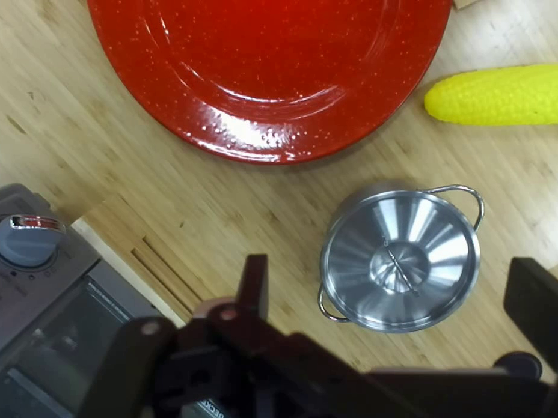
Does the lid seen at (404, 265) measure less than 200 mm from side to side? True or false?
True
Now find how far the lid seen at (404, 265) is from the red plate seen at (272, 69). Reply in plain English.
About 181 mm, straight-line.
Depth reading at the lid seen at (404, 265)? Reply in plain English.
Close to 331 mm.
